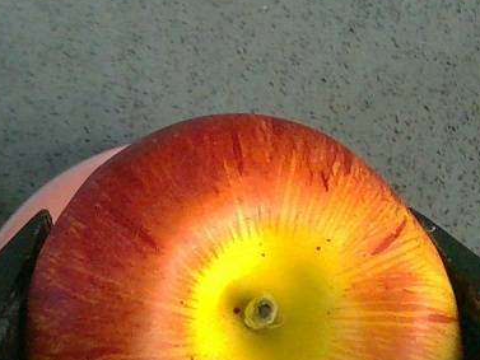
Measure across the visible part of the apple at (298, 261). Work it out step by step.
Physical size ≈ 6.1 cm
Endpoints: (37, 261), (441, 261)
Size in the image = 441 − 37 = 404 px
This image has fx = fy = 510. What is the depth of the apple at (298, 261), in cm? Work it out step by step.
Depth = focal length × physical size ÷ size in the image = 510 × 6.1 ÷ 404 = 7.7 cm
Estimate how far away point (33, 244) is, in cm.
8.3
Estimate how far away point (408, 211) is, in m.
0.079
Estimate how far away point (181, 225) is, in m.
0.070
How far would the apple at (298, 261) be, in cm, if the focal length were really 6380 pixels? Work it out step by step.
Depth = focal length × physical size ÷ size in the image = 6380 × 6.1 ÷ 404 = 96.3 cm
